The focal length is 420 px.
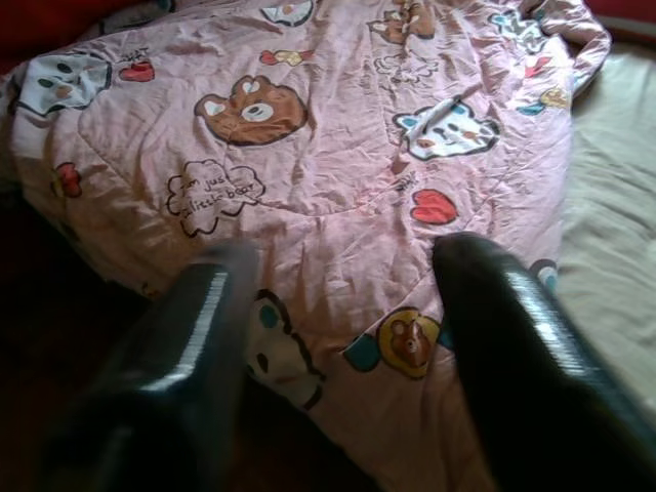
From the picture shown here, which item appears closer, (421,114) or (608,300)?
(608,300)

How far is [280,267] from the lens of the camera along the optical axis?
489 millimetres

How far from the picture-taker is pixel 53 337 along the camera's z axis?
2.823ft

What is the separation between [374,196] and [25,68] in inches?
25.26

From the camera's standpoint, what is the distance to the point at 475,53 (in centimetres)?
87.0

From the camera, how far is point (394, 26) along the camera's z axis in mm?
966

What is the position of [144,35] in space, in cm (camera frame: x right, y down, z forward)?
(-36.1, -41.4, 80.9)

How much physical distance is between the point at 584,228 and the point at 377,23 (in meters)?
0.705

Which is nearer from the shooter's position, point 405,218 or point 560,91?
point 405,218

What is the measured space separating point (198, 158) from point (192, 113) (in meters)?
0.132

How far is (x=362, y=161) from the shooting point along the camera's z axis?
2.002ft

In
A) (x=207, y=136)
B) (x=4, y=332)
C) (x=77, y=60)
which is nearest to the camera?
(x=207, y=136)

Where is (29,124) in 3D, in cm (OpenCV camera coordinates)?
(-46.5, -18.6, 64.0)

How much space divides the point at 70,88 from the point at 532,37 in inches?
38.54

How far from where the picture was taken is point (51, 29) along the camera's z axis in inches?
32.39

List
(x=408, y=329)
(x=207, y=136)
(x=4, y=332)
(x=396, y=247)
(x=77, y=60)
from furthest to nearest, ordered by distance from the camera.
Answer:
(x=4, y=332) → (x=77, y=60) → (x=207, y=136) → (x=396, y=247) → (x=408, y=329)

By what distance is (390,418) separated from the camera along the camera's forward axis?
0.445 m

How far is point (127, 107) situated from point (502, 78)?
0.691 m

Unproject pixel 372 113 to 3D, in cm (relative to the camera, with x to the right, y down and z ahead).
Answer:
(7.9, -21.7, 68.3)

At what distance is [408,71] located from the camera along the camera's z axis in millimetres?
801

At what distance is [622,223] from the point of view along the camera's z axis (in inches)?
22.34

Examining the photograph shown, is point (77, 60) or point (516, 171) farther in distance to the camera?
point (77, 60)

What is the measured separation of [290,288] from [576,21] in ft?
3.092
